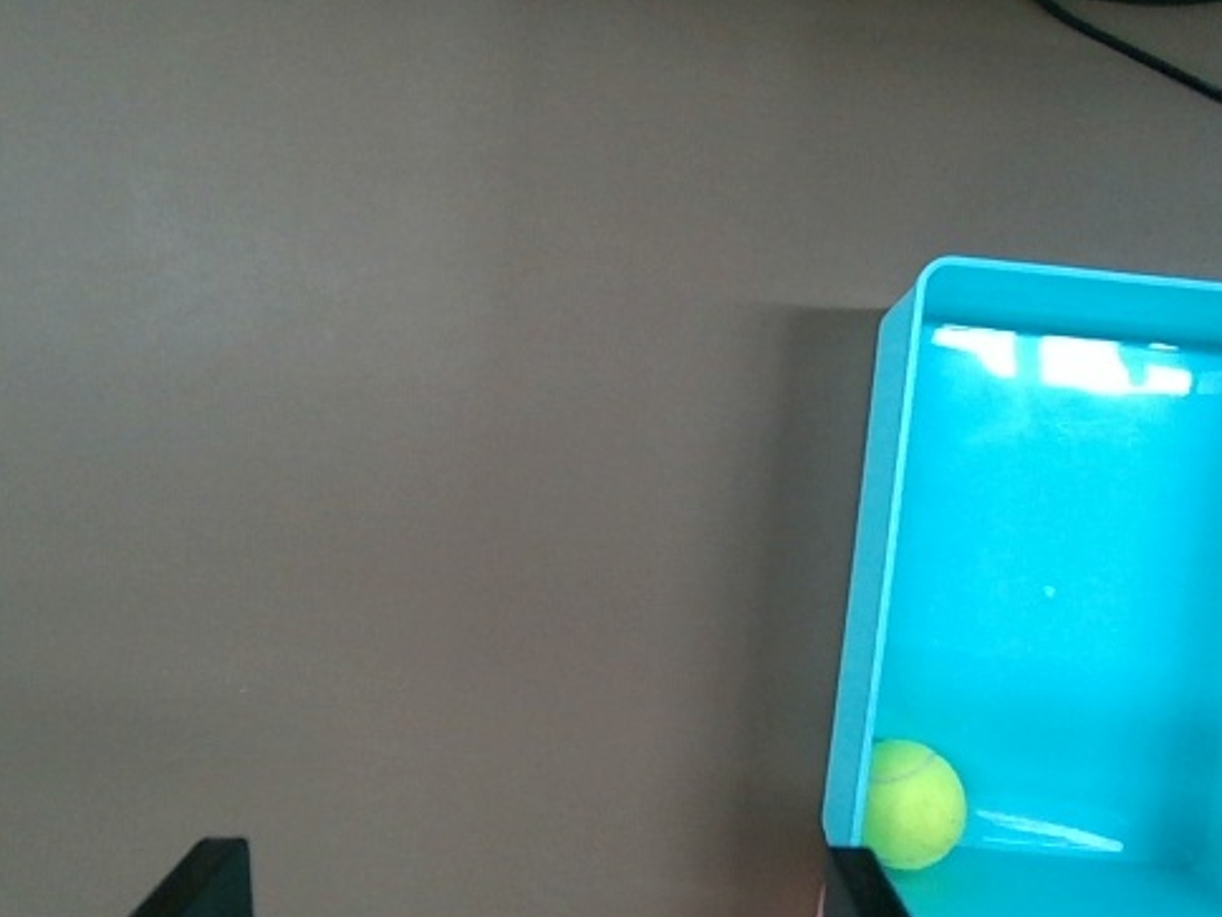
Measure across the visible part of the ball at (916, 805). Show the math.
Actual size ≈ 6.6 cm
Edge pixels: (909, 871), (924, 745)
Size in pixels = √((924 - 909)² + (871 - 745)²) = 127 px
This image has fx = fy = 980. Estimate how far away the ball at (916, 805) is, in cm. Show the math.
Distance = focal length × actual size / size in pixels = 980 × 6.6 / 127 = 50.9 cm
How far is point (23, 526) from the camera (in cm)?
55.7
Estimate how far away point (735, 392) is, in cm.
54.7
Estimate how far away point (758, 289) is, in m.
0.542
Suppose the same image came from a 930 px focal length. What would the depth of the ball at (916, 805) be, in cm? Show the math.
Distance = focal length × actual size / size in pixels = 930 × 6.6 / 127 = 48.3 cm
